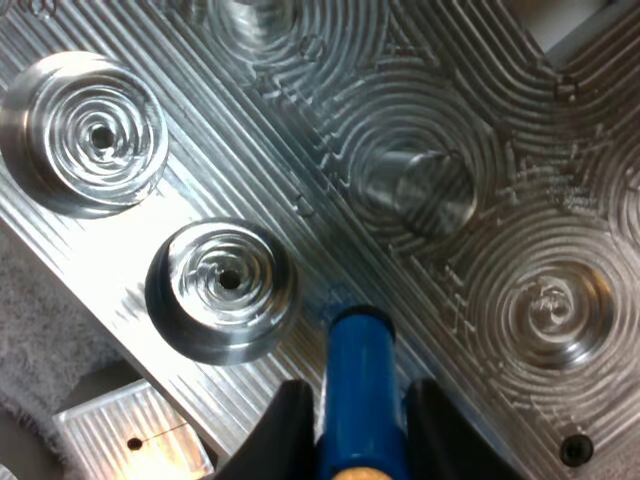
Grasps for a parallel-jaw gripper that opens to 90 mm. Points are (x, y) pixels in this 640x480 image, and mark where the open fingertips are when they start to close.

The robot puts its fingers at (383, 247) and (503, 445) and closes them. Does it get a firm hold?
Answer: No

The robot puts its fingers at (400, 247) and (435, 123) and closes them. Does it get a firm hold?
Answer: Yes

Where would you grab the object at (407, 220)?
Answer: [[367, 255], [445, 107]]

